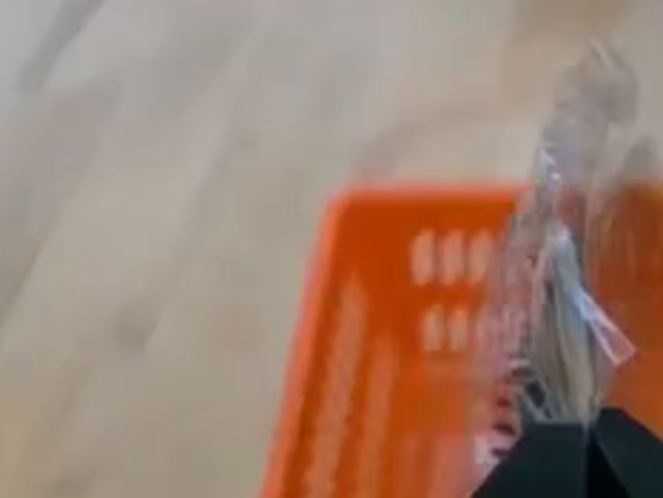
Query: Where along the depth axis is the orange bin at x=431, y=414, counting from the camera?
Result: I'd say 9.4 inches.
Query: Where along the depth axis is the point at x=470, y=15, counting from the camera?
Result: I'd say 14.4 inches.
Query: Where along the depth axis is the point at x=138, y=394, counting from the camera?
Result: I'd say 10.7 inches.
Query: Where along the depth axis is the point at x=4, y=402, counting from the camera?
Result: I'd say 11.0 inches.
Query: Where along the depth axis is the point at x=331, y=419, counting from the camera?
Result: I'd say 8.0 inches.
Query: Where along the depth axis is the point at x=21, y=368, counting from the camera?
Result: I'd say 11.3 inches.
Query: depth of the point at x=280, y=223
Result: About 12.1 inches from the camera.
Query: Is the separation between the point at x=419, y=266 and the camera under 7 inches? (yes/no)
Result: No.
